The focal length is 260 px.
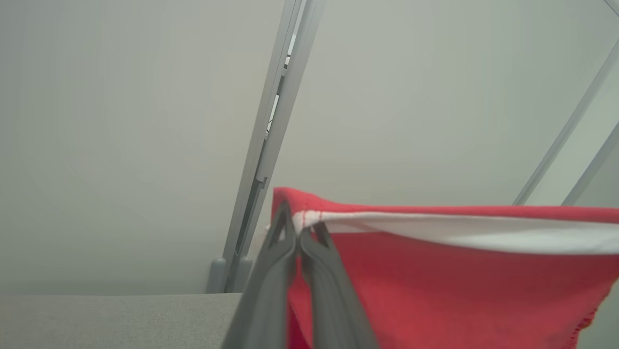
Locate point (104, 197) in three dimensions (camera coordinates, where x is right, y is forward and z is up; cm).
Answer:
(-42.8, 52.9, -4.8)

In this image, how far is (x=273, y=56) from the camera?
19.81 inches

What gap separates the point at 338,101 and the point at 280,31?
0.177 m

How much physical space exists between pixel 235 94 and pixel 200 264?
17.24 inches

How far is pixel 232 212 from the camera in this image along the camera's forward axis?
0.598 meters

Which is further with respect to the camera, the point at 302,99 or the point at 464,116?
the point at 464,116

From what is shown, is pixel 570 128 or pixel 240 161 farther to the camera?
pixel 570 128

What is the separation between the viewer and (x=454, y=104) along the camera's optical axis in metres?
0.685

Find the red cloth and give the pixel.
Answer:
[441,300]

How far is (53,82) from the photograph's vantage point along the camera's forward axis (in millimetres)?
423

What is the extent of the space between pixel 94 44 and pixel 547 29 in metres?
0.993

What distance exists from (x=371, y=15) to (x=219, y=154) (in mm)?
417

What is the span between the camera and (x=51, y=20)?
1.280 feet

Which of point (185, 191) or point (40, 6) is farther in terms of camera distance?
point (185, 191)

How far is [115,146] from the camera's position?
0.499 m

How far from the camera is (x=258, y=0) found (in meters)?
0.468

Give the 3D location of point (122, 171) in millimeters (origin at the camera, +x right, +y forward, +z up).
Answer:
(-381, 521, 6)

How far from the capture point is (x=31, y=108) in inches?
16.74
